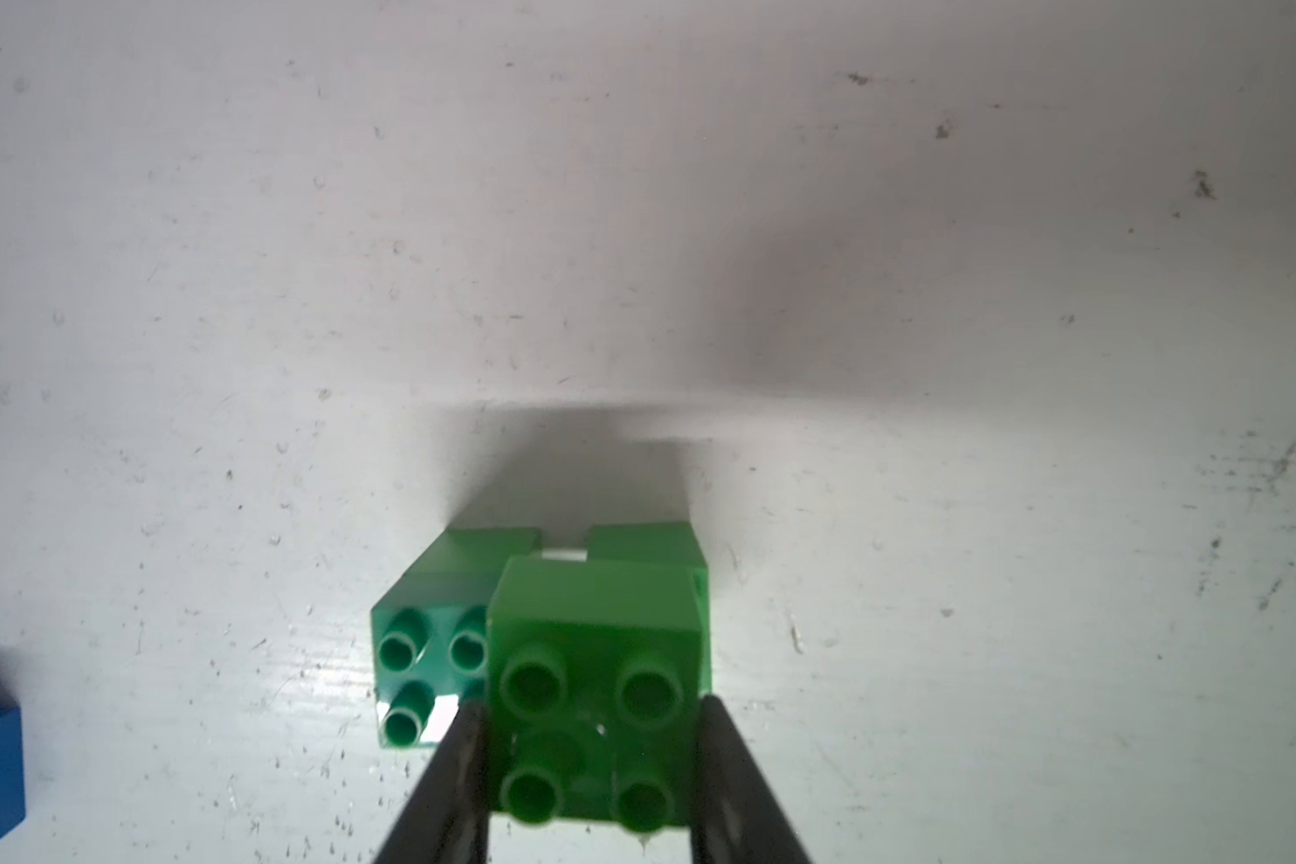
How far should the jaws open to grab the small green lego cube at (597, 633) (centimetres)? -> approx. 2.9 centimetres
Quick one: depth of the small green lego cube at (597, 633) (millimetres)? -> approx. 85 millimetres
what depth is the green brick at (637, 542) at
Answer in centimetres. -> approx. 17.4 centimetres
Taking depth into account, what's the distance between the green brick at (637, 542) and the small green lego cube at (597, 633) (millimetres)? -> approx. 90 millimetres
